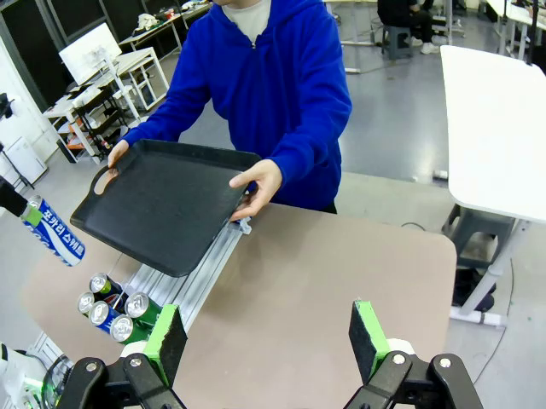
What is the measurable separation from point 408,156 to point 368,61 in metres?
1.726

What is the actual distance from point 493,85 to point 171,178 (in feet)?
4.101

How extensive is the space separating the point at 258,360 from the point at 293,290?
157 mm

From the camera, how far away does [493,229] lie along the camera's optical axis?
1.145m

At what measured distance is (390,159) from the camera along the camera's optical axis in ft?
6.738

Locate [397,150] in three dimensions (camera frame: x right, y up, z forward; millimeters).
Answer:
(902, 441, 2098)

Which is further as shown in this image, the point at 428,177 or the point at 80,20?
the point at 80,20

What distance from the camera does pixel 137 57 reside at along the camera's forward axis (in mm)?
2752

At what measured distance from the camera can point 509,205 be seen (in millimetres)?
612

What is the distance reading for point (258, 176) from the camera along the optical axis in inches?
20.68

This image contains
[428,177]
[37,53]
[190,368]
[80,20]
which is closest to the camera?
[190,368]

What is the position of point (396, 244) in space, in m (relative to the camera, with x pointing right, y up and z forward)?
(0.264, -0.071, 0.630)

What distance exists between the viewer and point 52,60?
304.6 centimetres

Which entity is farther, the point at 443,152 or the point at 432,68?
the point at 432,68

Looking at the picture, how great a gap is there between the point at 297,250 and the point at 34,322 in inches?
88.98

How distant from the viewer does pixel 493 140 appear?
0.768m

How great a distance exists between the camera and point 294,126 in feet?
2.356

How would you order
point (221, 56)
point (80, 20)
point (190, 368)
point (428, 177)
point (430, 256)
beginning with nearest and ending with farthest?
point (190, 368) < point (430, 256) < point (221, 56) < point (428, 177) < point (80, 20)

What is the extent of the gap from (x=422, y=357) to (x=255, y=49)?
2.333ft

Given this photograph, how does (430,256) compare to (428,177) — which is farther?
(428,177)

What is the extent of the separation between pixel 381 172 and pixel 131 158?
65.90 inches

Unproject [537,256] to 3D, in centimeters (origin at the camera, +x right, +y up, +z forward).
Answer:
(146.6, -25.4, 125.4)

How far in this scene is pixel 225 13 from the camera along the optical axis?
2.005 feet
